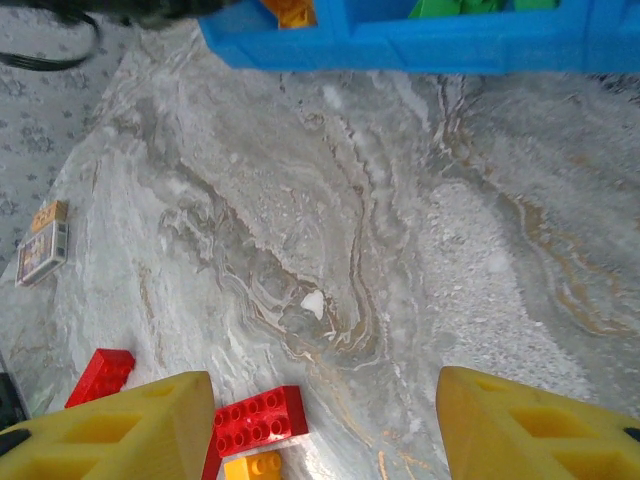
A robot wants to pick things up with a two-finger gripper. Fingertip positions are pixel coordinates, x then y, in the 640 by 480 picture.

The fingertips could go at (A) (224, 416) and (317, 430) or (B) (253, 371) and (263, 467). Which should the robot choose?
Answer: A

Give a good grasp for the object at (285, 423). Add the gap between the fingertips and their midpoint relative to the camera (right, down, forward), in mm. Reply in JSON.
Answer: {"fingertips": [[291, 362], [305, 463]], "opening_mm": 64, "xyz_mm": [-16, 114, 261]}

